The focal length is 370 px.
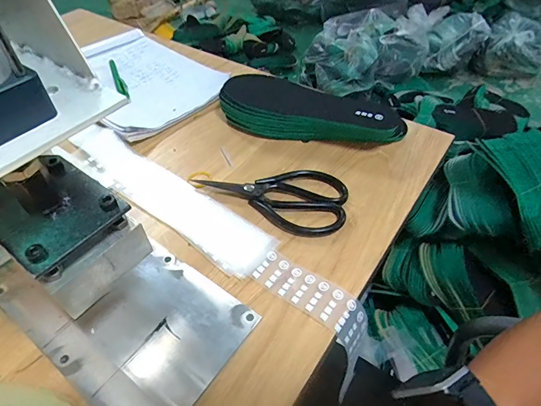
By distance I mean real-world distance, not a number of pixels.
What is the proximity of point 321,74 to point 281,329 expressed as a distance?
1.721 m

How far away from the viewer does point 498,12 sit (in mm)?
2155

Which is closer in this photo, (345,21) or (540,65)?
(540,65)

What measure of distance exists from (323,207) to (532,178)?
49.5 centimetres

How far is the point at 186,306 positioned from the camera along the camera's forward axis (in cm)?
35.6

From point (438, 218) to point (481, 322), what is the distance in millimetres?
428

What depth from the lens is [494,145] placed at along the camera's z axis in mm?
783

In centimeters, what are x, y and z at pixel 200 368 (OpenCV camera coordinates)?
(-6.1, 14.4, 31.9)

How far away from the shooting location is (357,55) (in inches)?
72.59

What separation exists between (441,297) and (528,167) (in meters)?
0.355

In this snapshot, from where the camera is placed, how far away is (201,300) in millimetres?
360

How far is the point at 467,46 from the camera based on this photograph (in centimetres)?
210.8

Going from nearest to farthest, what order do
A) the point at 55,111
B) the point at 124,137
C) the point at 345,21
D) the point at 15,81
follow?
1. the point at 15,81
2. the point at 55,111
3. the point at 124,137
4. the point at 345,21

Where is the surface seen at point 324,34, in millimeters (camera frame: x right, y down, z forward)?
(280, -874, 1896)

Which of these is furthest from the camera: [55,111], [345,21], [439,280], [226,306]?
[345,21]

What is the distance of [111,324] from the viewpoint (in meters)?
0.347

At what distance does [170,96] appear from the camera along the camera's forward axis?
0.609 meters

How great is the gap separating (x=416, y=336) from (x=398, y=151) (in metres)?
0.576

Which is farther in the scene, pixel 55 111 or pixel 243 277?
pixel 243 277

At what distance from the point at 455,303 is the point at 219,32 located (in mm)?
2362

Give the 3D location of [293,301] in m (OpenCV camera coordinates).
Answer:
(0.022, 0.097, 0.358)

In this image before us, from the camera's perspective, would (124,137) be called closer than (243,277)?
No

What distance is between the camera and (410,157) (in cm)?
50.0
